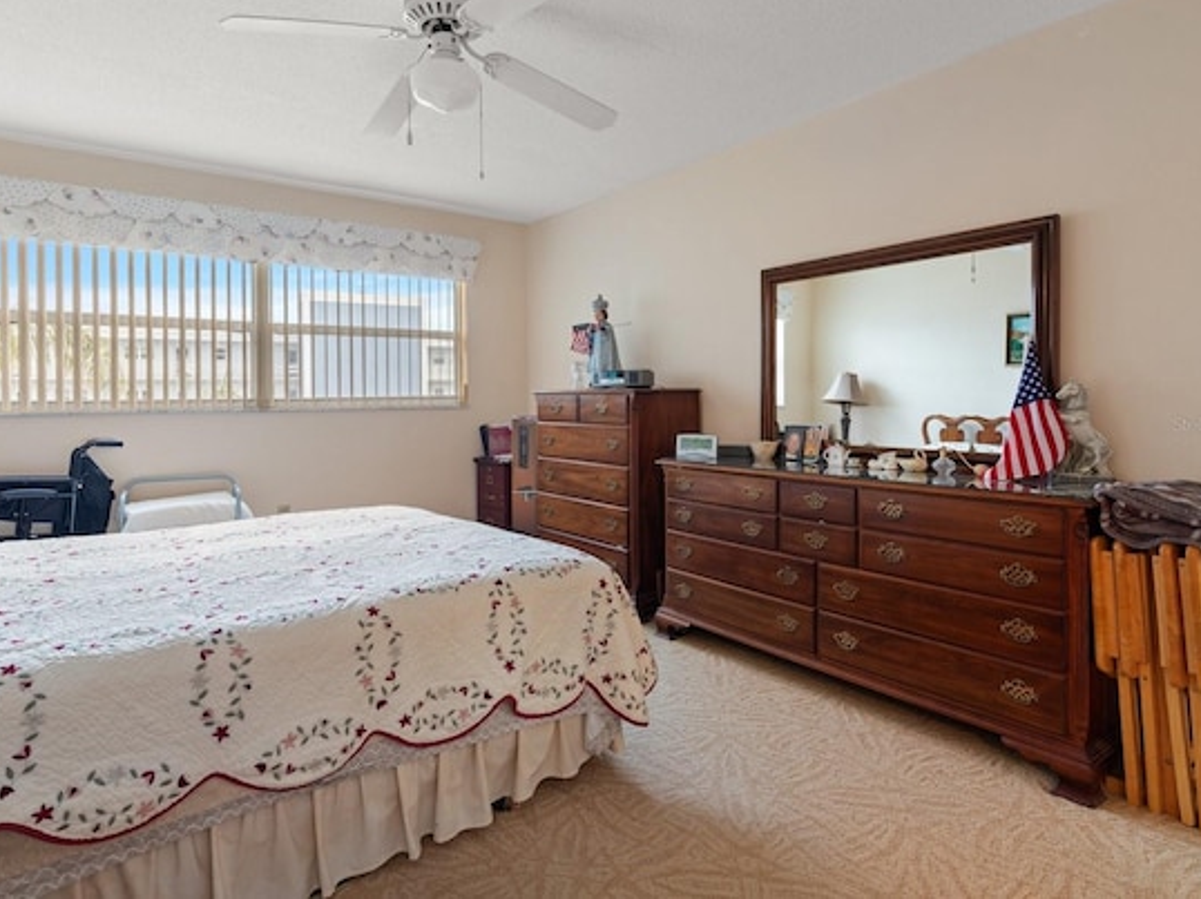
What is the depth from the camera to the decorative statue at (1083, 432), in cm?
243.0
